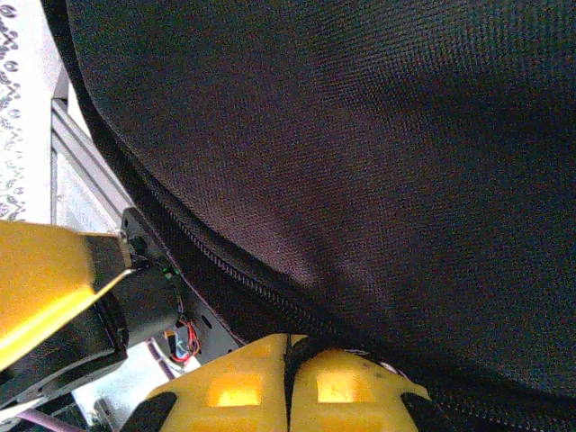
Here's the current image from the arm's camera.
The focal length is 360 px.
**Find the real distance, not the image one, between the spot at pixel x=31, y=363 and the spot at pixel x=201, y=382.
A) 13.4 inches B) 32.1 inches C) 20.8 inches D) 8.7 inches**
D) 8.7 inches

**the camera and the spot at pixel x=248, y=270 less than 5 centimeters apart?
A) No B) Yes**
A) No

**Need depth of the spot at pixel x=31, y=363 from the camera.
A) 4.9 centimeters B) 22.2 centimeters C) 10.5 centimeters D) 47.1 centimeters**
B) 22.2 centimeters

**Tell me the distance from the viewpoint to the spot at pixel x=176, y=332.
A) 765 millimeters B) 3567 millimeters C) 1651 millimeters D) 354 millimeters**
D) 354 millimeters

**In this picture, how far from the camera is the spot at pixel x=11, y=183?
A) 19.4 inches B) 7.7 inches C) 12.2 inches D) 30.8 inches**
A) 19.4 inches

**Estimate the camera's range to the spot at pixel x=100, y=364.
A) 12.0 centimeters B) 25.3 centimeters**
B) 25.3 centimeters

